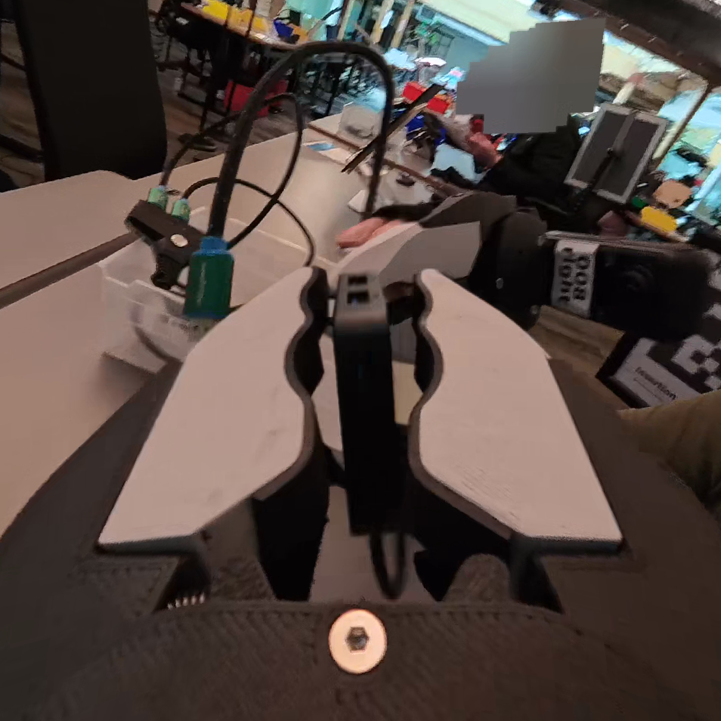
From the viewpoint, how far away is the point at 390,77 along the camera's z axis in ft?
1.134

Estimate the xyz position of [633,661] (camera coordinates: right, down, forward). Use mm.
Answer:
(28, 30, 52)

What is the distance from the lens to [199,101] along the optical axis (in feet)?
13.538

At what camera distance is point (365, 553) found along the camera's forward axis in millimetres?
428

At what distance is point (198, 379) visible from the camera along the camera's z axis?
91 mm

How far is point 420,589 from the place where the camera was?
1.375 ft

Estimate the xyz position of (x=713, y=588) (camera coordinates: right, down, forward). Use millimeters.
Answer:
(43, 27, 61)

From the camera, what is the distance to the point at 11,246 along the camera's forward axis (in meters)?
0.556

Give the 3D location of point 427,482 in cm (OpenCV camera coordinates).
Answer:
(1.0, 1.7, 7.3)

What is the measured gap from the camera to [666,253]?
207 millimetres

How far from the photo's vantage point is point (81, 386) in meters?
0.446

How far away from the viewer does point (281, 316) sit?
10.6 cm
